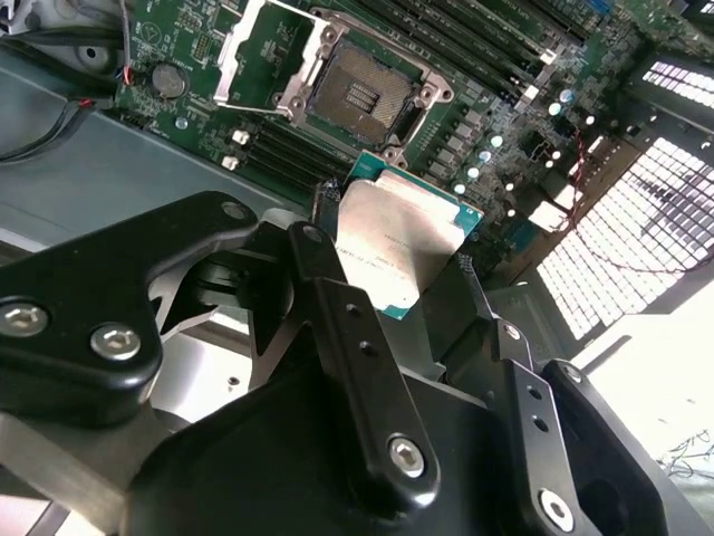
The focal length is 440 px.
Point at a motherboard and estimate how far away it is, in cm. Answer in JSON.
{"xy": [476, 95], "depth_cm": 28.7}
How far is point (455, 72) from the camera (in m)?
0.278
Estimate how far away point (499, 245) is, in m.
0.351
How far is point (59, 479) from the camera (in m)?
0.059
